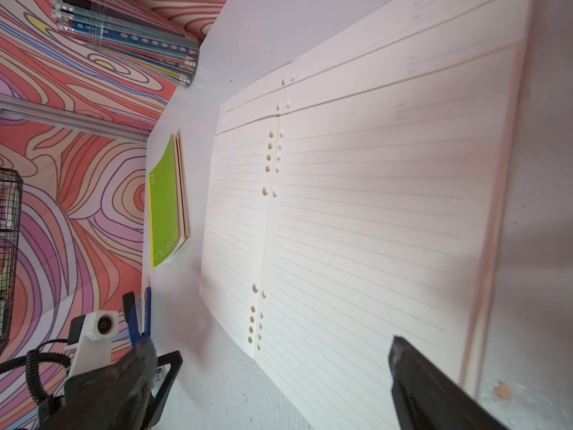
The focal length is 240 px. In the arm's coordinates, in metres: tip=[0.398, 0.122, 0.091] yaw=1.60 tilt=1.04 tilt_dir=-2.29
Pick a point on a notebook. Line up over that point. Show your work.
Notebook: pixel (360, 154)
Spot straight below the gripper: (377, 322)
Gap right in the picture: about -0.002 m
Gap up in the picture: about 0.097 m
Picture right, in the arm's axes = (cos(yaw), sin(yaw)) = (cos(1.60), sin(1.60)) = (-0.029, 1.000)
Picture up, in the arm's axes = (-sin(yaw), cos(yaw)) = (-1.000, -0.029)
Move = gap right * picture right + gap up * picture up = -0.002 * (-0.029, 1.000) + 0.097 * (-1.000, -0.029) = (-0.097, -0.005) m
Target = tip + move = (0.398, 0.122) + (-0.097, -0.005) = (0.301, 0.117) m
Distance to move = sqrt((-0.097)^2 + (-0.005)^2) = 0.097 m
Lined up before moving (within 0.02 m)? 0.097 >= 0.02, so no
